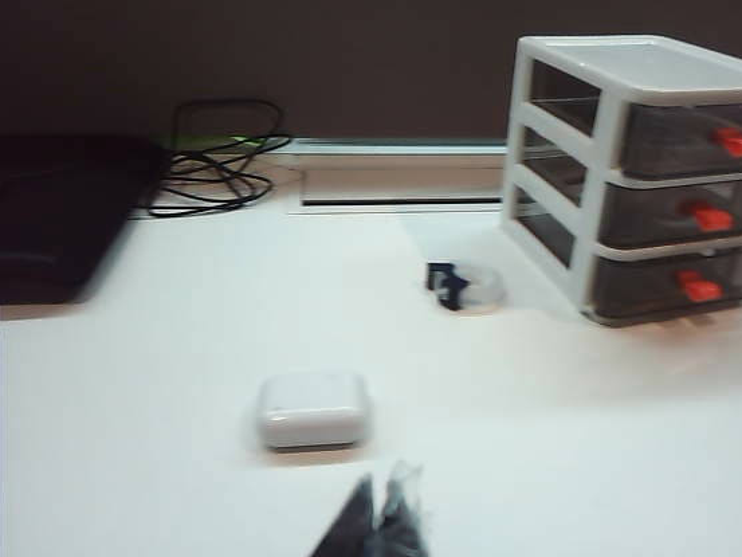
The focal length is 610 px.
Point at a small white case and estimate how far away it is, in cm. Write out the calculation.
Position in the image: (307, 407)
Edges: (258, 409), (369, 409)
Span in the image = 369 − 258 = 111 px
Actual span ≈ 5.5 cm
Depth = focal length × actual span / span in the image = 610 × 5.5 / 111 = 30.2 cm
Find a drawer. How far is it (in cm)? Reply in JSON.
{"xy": [713, 210], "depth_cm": 39.4}
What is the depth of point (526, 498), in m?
0.287
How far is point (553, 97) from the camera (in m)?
0.454
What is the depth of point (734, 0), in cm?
65.0
